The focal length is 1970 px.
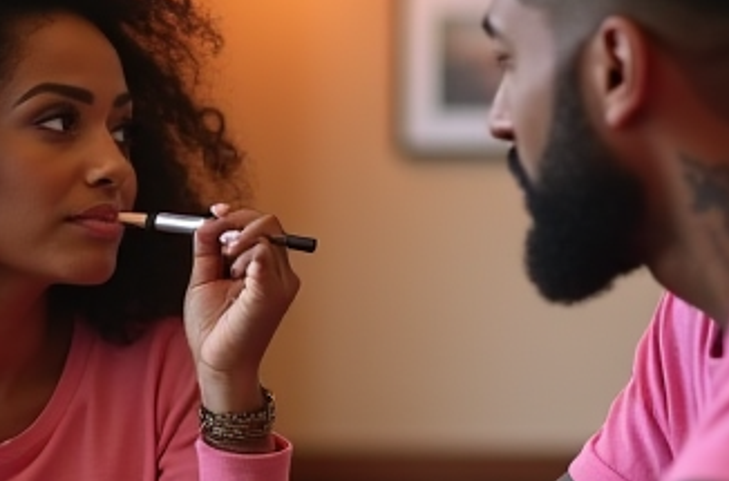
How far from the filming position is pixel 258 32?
454 cm

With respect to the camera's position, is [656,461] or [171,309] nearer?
[656,461]

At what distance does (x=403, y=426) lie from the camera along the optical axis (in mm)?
4536

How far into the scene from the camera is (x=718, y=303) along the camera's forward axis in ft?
4.43

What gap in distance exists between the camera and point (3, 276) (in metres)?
1.98

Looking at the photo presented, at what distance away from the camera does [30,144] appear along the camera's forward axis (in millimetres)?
1940

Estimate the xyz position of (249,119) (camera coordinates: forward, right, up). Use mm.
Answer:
(4544, -265, 278)

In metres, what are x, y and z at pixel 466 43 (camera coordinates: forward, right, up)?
(4.50, 0.23, 0.45)

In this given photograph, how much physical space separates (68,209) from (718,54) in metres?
0.81

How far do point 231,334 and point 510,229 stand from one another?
9.00 ft

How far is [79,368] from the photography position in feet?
6.44

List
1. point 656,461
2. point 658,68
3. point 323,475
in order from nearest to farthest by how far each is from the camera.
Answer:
point 658,68
point 656,461
point 323,475

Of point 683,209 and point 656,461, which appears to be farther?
point 656,461

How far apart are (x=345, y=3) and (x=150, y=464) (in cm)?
275

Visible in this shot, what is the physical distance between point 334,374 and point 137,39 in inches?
96.1

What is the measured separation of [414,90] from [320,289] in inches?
19.8

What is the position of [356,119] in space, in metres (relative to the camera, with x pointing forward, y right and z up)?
(4.53, -0.02, 0.28)

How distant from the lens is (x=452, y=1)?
4506 mm

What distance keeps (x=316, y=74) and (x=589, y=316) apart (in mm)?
832

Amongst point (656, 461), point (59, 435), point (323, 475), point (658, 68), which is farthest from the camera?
point (323, 475)

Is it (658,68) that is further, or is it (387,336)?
(387,336)

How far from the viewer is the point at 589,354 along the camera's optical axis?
4500 millimetres

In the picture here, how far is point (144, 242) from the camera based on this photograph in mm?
2102
